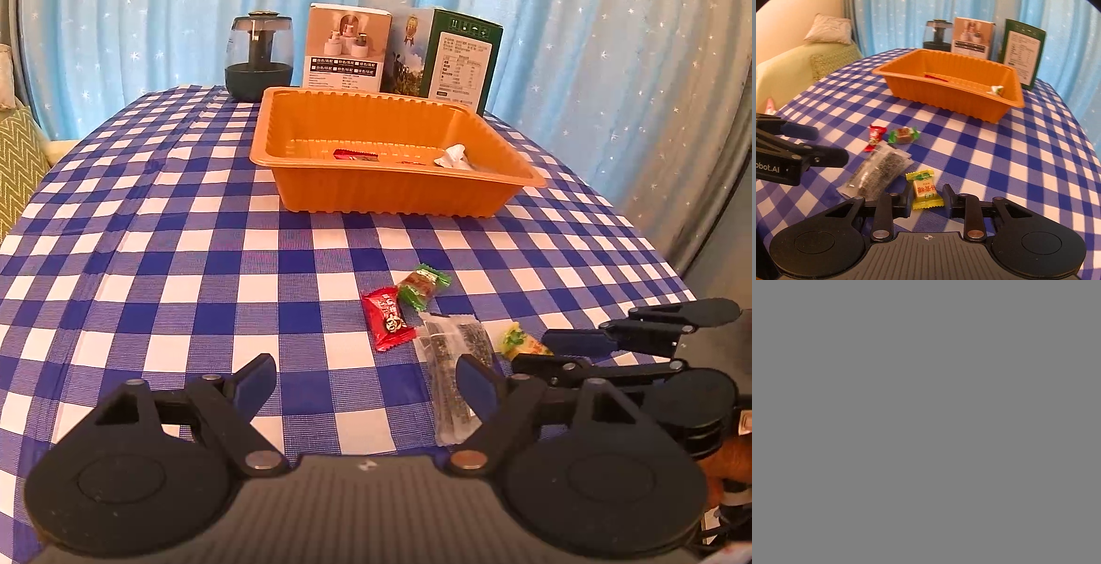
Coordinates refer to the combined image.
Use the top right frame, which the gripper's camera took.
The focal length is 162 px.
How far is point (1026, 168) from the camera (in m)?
0.199
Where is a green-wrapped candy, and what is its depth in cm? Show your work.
Pixel: (904, 135)
Edge pixels: (889, 135), (919, 135)
Size in the image = 919 − 889 = 30 px
True size ≈ 4.2 cm
Distance from the camera = focal length × true size / size in the image = 162 × 4.2 / 30 = 22.7 cm
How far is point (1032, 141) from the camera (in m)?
0.242
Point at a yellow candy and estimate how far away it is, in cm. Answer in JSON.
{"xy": [925, 190], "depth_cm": 14.5}
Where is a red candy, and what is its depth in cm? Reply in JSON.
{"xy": [874, 138], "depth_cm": 20.8}
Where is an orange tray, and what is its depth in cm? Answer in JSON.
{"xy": [950, 97], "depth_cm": 25.9}
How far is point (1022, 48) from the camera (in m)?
0.331
